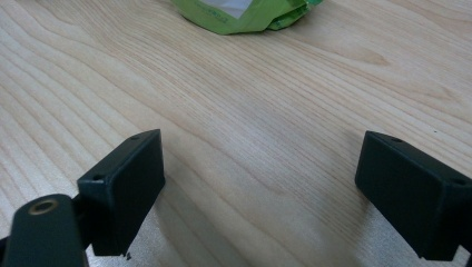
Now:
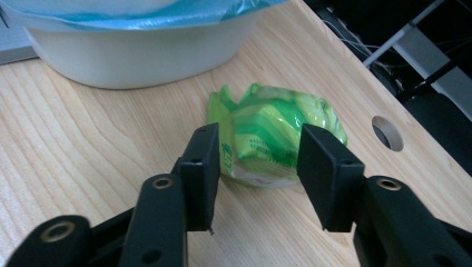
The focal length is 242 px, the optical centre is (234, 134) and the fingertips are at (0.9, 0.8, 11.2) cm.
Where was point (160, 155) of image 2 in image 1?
[111, 30]
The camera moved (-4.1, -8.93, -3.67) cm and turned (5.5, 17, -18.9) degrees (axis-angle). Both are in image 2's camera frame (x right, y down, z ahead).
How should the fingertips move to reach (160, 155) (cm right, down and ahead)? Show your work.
Match in image 1: (111, 30)
Lens distortion: small
Without the rotation = (111, 30) rotated by (-5.5, -17, 18.9) degrees = (60, -12)
Parallax in y = -12 - 155 = -167 px
Pixels from centre = -12 - 134 = -146 px
Depth = (focal length * move down - pixels from centre * move ahead) / parallax = (242 * (-8.93) - (-146) * (-3.67)) / (-167) = (-2161.06 - 535.82) / (-167) = -2696.88 / (-167) = 16.1 cm
Right of the camera = (x - centre x) * depth / focal length = (160 - 234) * 16.1 / 242 = -4.9 cm
Down from the camera = (y - centre y) * depth / focal length = (155 - 134) * 16.1 / 242 = 1.4 cm
Offset = (right, down, depth) - fingertips = (-4.9, 1.4, 16.1) - (0.9, 0.8, 11.2) = (-5.8, 0.6, 4.9) cm
If I closed now, would that point be between the fingertips? no
